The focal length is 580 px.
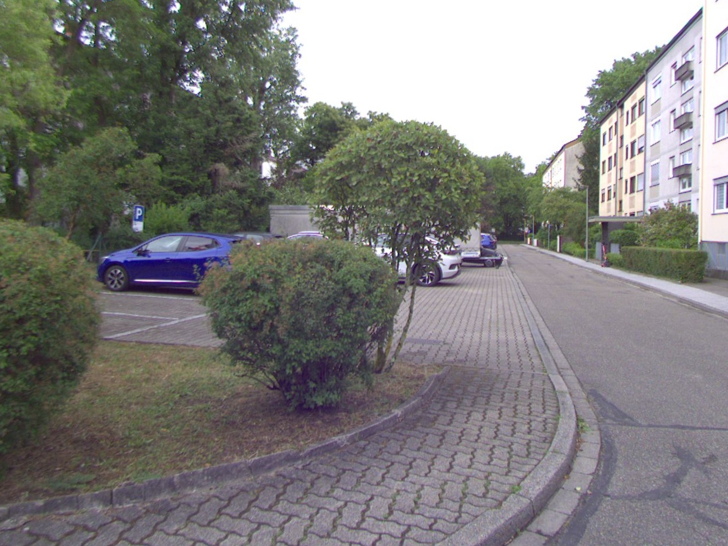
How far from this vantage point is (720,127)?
74.5 feet

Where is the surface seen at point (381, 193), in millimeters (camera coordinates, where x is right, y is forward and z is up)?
(168, 5529, 741)

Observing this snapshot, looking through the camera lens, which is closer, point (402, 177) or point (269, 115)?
point (402, 177)

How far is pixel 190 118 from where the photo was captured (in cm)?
2756

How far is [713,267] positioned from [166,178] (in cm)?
2016

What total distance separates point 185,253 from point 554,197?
45781mm

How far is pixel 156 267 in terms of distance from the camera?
44.5 ft

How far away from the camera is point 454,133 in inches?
227

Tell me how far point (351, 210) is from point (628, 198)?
46.4 meters

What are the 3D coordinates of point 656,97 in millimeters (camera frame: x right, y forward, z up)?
(20208, 39301, 11669)

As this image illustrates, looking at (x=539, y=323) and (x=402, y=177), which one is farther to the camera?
(x=539, y=323)

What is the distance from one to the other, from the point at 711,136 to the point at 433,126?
22773mm

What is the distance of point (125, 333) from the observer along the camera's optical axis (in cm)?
859

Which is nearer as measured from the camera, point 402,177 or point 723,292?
point 402,177

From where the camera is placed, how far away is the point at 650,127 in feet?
131

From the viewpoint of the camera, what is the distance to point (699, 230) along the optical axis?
25.7 metres

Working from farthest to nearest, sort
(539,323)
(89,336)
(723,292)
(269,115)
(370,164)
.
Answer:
(269,115) → (723,292) → (539,323) → (89,336) → (370,164)

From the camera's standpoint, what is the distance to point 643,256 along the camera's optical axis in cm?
2221

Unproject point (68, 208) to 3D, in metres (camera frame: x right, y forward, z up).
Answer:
(-7.76, 15.30, 1.64)

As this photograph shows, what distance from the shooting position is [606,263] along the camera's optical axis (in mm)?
30119

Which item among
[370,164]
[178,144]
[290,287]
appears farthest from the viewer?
[178,144]

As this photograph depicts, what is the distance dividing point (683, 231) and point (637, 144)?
21.4 m

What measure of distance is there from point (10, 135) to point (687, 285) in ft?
74.9
